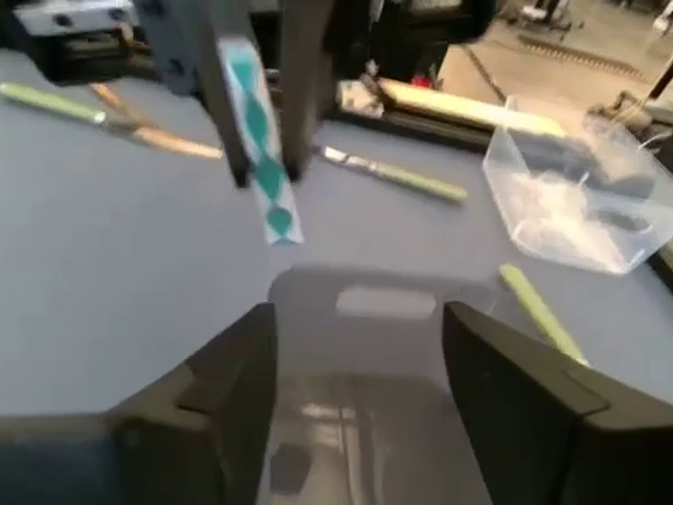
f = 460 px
Q: From the camera, how far is the spot at pixel (264,352) (cm)?
A: 8.6 cm
Q: Which one is closer up, the spot at pixel (46,111) or the spot at pixel (383,362)?
A: the spot at pixel (383,362)
Q: Camera distance of the spot at pixel (82,77) (cm)?
A: 17.6 cm
Q: What's the range from the camera to the spot at pixel (596,289) (cm)?
A: 42.1 cm
Q: Judging from the image, how far is the spot at pixel (264,352) from the spot at pixel (46,111) (cm)?
A: 46.0 cm
Q: For this image, determine the depth of the spot at pixel (501,173). I need it in cm.
A: 49.0 cm
Q: Given 20 cm, is the spot at pixel (66,110) nearer the camera than that? Yes or no?
A: no
